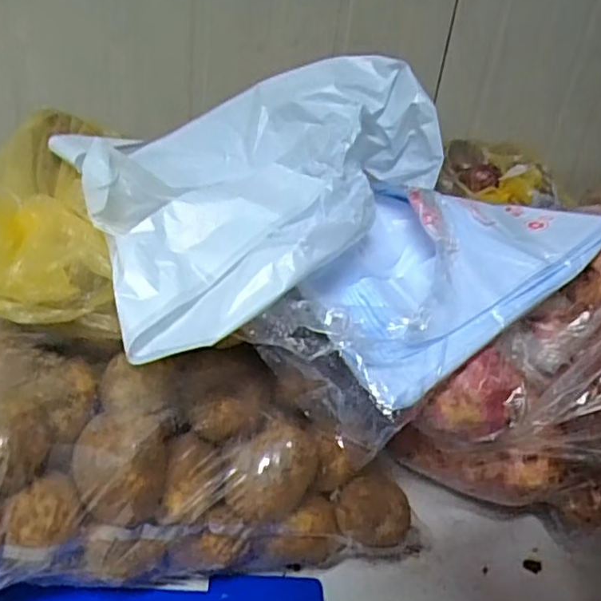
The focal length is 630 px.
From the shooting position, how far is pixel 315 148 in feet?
1.28

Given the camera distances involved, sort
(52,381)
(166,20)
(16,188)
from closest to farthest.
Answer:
(52,381), (16,188), (166,20)

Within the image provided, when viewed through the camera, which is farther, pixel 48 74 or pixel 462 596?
pixel 48 74

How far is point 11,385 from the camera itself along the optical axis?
357 millimetres

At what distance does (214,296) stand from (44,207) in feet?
0.39

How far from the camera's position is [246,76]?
982mm

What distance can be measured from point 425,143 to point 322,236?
11.2 centimetres

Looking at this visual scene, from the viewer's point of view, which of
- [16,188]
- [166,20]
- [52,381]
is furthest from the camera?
[166,20]

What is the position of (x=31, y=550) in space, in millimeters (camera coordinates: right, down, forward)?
(-146, 136, 343)

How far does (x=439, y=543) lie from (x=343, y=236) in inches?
11.15

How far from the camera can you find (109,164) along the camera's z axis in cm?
36.8

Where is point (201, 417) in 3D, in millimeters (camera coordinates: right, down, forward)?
(-61, 72, 388)

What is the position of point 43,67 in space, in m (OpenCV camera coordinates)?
(-0.328, -0.298, 0.805)

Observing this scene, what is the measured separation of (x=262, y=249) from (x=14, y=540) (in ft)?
0.68

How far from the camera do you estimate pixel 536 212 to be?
50.2 cm

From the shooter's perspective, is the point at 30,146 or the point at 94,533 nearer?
the point at 94,533

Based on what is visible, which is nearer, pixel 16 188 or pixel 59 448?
pixel 59 448

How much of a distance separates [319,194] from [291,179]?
0.03m

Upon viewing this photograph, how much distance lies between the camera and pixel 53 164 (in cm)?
44.3

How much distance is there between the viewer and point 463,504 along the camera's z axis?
1.767 feet

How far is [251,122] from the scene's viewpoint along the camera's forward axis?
43.0cm

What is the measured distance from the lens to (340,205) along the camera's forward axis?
0.37 m

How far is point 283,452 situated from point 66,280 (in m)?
0.17
